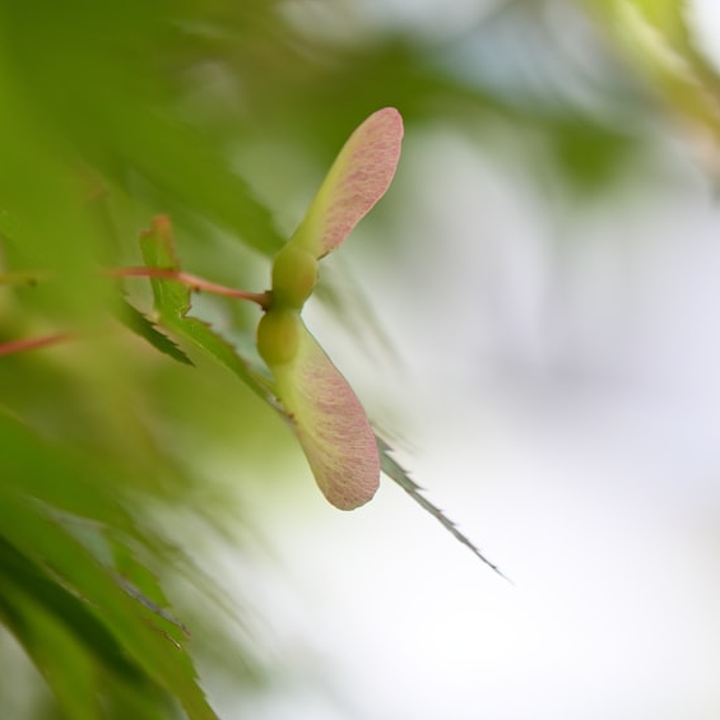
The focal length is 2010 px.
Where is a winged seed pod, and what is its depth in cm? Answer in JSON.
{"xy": [296, 344], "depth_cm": 16.3}
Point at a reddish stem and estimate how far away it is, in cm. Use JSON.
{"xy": [190, 282], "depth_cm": 16.2}
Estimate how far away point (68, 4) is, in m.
0.208
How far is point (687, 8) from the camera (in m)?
0.195
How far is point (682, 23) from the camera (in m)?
0.195
